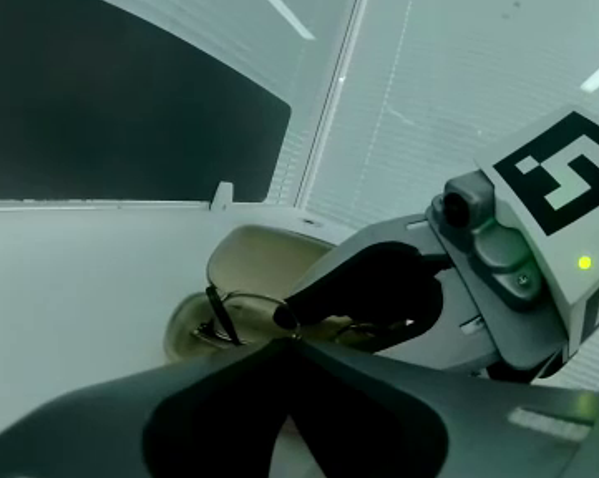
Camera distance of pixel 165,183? Maybe 0.337 meters.
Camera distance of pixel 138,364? Maybe 0.134 meters.
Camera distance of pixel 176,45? Maybe 0.257 meters.
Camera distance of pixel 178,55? Maybe 0.266 meters.
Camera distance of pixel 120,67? Maybe 0.213 meters.
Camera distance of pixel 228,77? Maybe 0.349 meters.
